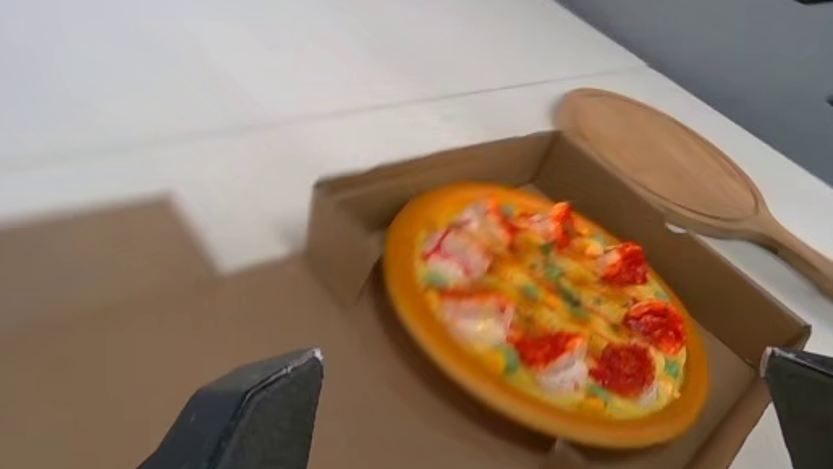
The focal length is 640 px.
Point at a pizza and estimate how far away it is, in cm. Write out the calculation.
Pixel: (557, 304)
Edge pixels: (425, 228), (683, 378)
Span in pixels = sqrt((683 - 425)^2 + (378 - 228)^2) = 298 px
Physical span: about 14.3 cm
Distance = focal length * physical span / span in pixels = 640 * 14.3 / 298 = 30.7 cm
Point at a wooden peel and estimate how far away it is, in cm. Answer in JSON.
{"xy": [704, 193], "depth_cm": 53.8}
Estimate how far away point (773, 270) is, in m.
0.50
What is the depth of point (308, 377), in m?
0.09
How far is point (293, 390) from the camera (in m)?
0.09
